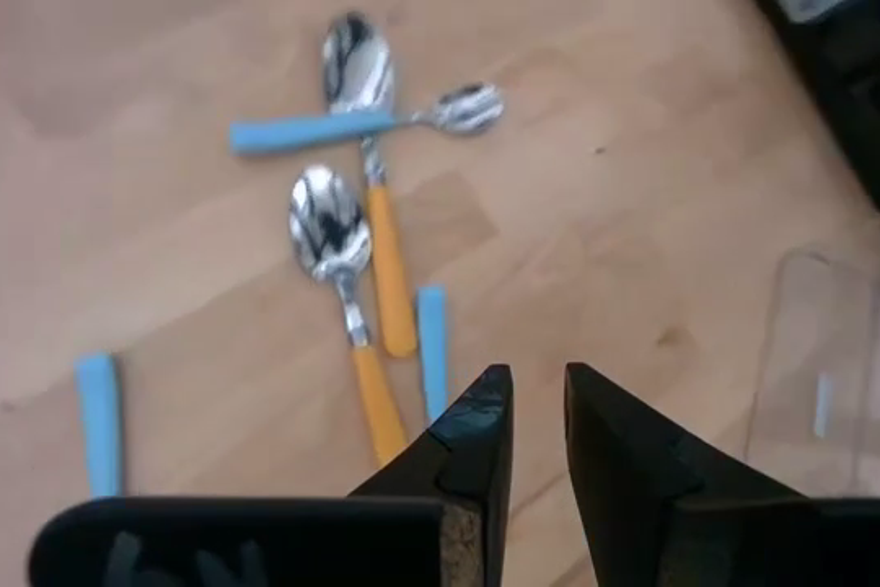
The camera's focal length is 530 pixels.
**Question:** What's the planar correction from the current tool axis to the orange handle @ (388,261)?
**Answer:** Left: 6.3 centimeters, down: 2.6 centimeters

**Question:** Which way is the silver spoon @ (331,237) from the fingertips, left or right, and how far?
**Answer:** Left: 9.0 centimeters

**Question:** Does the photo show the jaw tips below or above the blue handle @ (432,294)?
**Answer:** Below

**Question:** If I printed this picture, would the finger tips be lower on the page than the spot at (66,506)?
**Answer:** No

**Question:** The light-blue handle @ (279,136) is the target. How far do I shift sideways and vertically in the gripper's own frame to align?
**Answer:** Left: 12.1 centimeters, up: 4.1 centimeters

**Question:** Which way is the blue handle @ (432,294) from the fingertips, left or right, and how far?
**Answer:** Left: 3.8 centimeters

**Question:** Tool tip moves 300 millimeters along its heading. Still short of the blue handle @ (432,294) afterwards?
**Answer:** No

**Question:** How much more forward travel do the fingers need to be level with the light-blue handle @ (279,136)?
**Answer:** About 20.1 centimeters

